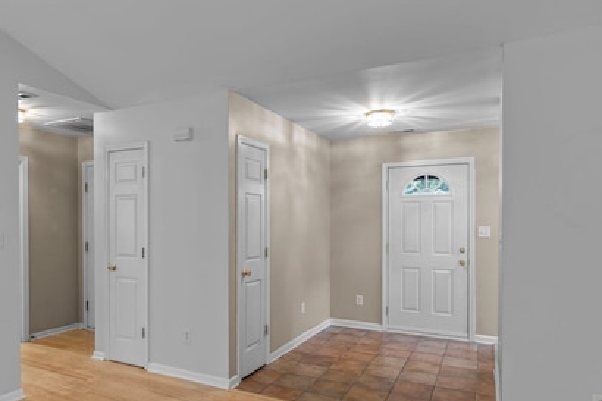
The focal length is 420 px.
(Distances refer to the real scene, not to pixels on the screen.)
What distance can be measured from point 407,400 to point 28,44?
421cm

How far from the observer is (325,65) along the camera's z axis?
3.23 meters

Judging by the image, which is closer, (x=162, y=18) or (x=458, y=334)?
(x=162, y=18)

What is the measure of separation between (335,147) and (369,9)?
3286 mm

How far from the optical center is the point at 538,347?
2692 millimetres

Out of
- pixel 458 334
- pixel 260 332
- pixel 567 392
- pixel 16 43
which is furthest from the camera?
pixel 458 334

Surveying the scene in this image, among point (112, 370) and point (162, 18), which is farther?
point (112, 370)

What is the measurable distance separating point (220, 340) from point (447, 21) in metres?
2.86

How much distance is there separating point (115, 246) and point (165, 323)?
0.96m

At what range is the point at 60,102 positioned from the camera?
3828 mm

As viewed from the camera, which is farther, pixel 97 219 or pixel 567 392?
pixel 97 219

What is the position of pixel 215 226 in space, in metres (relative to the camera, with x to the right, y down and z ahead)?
(-0.75, 0.23, 3.56)

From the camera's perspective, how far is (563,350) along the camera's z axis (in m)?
2.64

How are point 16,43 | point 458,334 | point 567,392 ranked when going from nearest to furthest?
point 567,392 < point 16,43 < point 458,334

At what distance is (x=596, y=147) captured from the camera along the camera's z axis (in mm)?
2633

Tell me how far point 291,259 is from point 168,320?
1.57 meters

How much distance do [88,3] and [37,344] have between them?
377cm

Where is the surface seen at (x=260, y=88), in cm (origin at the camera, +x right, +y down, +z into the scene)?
(-36, -94, 361)

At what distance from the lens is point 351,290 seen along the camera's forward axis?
579cm

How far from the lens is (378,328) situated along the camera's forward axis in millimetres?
5599

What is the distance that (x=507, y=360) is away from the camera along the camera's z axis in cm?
274

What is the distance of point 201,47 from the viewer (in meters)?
3.15

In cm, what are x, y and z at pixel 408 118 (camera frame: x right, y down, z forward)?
(113, -87, 470)
